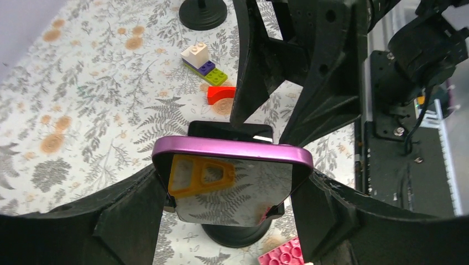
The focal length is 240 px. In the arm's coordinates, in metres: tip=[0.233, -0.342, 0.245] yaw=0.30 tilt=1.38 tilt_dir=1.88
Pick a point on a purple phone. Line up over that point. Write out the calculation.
Purple phone: at (228, 179)
Going straight down, the gripper lands at: (240, 222)
Gap right in the picture ~ 0.000 m
Gap up in the picture ~ -0.019 m (as if seen from straight overhead; perspective puts the point's pixel above the landing spot)
Picture right, in the arm's axes = (cos(yaw), sin(yaw)) = (cos(0.30), sin(0.30)) = (0.955, 0.296)
Picture up, in the arm's axes = (-sin(yaw), cos(yaw)) = (-0.296, 0.955)
Move = gap right * picture right + gap up * picture up = 0.000 * (0.955, 0.296) + (-0.019) * (-0.296, 0.955) = (0.006, -0.018) m
Goal = tip + move = (0.233, -0.342) + (0.006, -0.018) = (0.239, -0.360) m
Distance to move = sqrt(0.006**2 + (-0.018)**2) = 0.019 m
Lined up before moving (within 0.02 m)? 0.019 < 0.02, so yes
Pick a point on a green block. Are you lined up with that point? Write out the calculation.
Green block: at (215, 77)
Going straight down, the gripper lands at: (240, 222)
Gap right in the picture ~ -0.044 m
Gap up in the picture ~ 0.262 m
Picture right, in the arm's axes = (cos(yaw), sin(yaw)) = (cos(0.30), sin(0.30)) = (0.955, 0.296)
Picture up, in the arm's axes = (-sin(yaw), cos(yaw)) = (-0.296, 0.955)
Move = gap right * picture right + gap up * picture up = -0.044 * (0.955, 0.296) + 0.262 * (-0.296, 0.955) = (-0.120, 0.237) m
Goal = tip + move = (0.233, -0.342) + (-0.120, 0.237) = (0.113, -0.105) m
Distance to move = sqrt((-0.120)**2 + 0.237**2) = 0.266 m
Lined up (within 0.02 m)? 0.266 >= 0.02, so no
